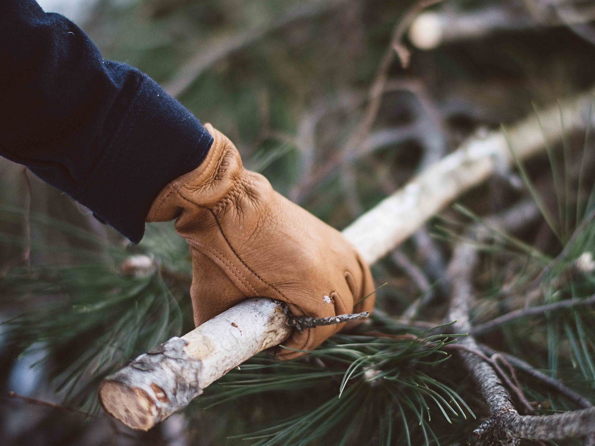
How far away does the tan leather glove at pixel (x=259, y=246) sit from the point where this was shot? 0.308 m.
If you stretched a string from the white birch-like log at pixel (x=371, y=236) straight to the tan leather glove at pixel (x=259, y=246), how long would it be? 0.113 m.
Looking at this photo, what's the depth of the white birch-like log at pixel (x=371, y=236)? 0.403 m.
